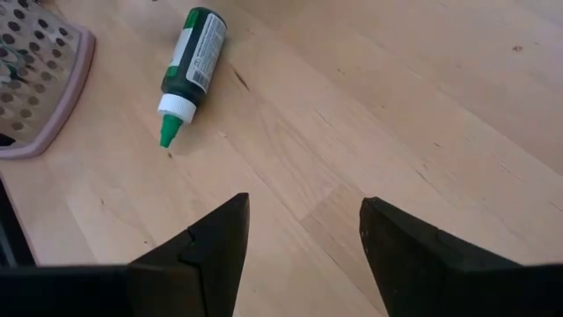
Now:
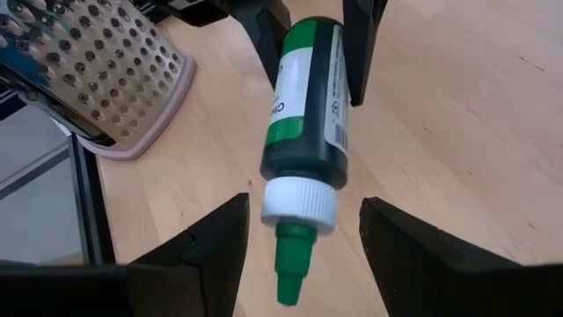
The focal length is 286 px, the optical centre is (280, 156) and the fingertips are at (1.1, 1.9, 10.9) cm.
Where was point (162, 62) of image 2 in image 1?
[46, 39]
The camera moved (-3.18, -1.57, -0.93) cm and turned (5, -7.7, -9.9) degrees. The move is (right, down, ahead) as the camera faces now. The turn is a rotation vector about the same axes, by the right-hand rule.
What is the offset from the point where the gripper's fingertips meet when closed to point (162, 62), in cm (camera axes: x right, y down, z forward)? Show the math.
Same point in image 1: (46, 39)
Lens distortion: small
Without the rotation = (46, 39) rotated by (-5, 7.7, 9.9) degrees = (128, 45)
Shift in x = 128 − 162 = -34 px
Pixels from centre = 128 − 280 = -152 px
Depth = (focal length × move right − pixels from centre × move ahead) ÷ shift = (286 × (-3.18) − (-152) × (-0.93)) ÷ (-34) = (-909.48 − 141.36) ÷ (-34) = -1050.84 ÷ (-34) = 30.9 cm
Right of the camera = (x − centre x) × depth ÷ focal length = (162 − 280) × 30.9 ÷ 286 = -12.7 cm
Down from the camera = (y − centre y) × depth ÷ focal length = (62 − 156) × 30.9 ÷ 286 = -10.2 cm
Offset = (right, down, depth) − fingertips = (-12.7, -10.2, 30.9) − (1.1, 1.9, 10.9) = (-13.8, -12.1, 20.0) cm
Is that point where the fingertips would close? no
